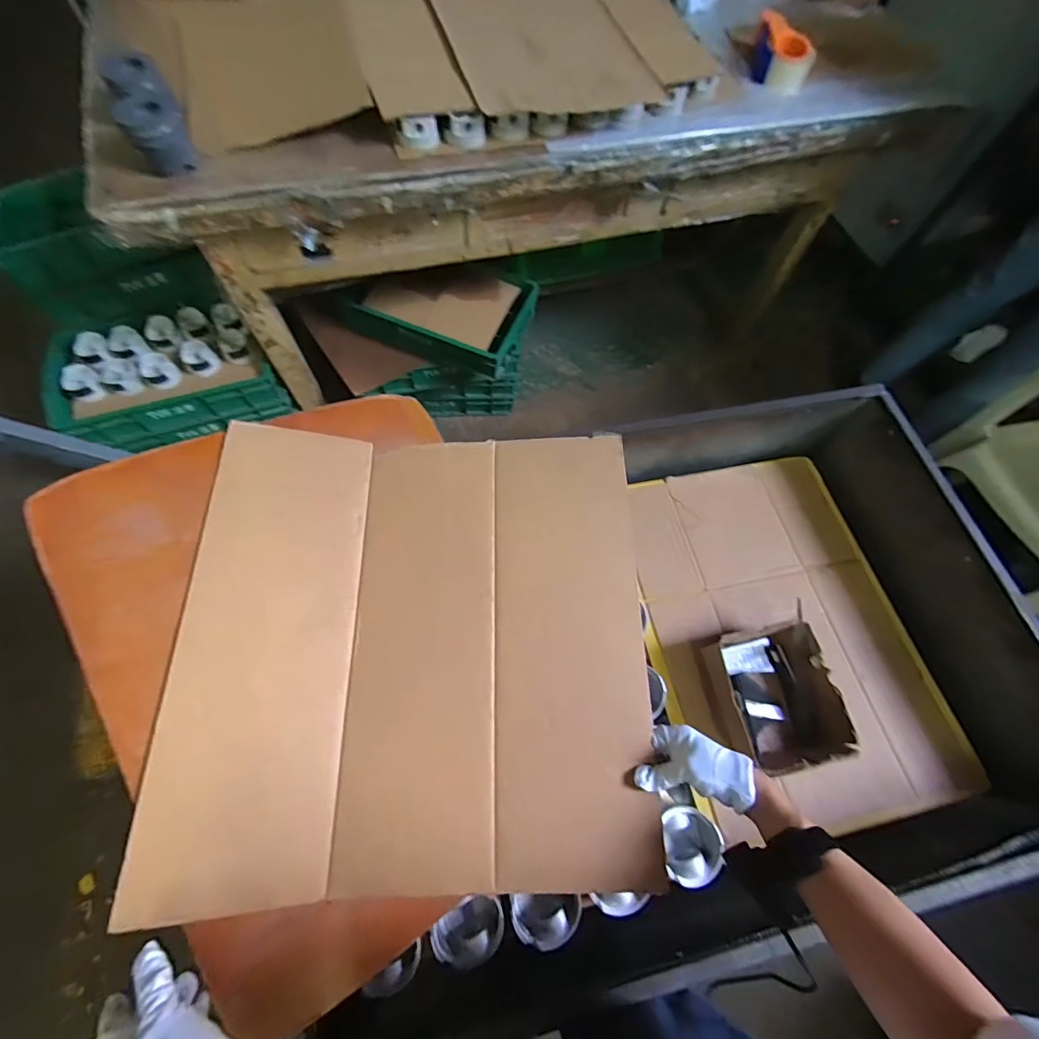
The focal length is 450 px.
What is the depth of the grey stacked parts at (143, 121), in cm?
74.6
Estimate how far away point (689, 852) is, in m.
0.619
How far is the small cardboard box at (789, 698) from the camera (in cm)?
76.0
